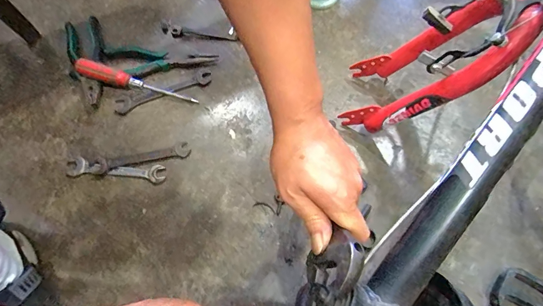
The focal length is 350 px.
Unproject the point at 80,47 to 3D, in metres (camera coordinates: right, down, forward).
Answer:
(-0.336, -0.185, 0.622)

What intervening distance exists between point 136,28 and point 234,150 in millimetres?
316

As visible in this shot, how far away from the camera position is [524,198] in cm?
48.7

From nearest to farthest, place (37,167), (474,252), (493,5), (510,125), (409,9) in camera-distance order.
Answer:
(510,125) → (493,5) → (474,252) → (37,167) → (409,9)

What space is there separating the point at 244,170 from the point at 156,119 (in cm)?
17.0

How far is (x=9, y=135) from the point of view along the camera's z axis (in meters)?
0.561

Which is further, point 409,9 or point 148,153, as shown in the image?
point 409,9

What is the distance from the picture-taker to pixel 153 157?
1.748 ft

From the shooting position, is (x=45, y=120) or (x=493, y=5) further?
(x=45, y=120)

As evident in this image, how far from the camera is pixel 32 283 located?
16.06 inches

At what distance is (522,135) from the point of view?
28.1 cm

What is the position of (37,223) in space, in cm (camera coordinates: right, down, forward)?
(-33.0, 9.9, 49.9)

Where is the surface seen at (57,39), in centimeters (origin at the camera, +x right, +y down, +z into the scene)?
(-39.0, -20.6, 64.3)

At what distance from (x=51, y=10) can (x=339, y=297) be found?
2.346 feet

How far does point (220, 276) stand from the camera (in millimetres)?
462

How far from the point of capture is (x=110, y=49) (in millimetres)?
618

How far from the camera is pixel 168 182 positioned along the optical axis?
0.517 metres

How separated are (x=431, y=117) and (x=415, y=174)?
0.322 feet

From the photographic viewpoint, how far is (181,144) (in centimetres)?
54.0

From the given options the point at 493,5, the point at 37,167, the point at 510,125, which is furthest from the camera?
the point at 37,167

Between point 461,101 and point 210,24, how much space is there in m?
0.448

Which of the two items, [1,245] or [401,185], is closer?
[1,245]

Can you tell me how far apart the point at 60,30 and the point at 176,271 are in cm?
49.3
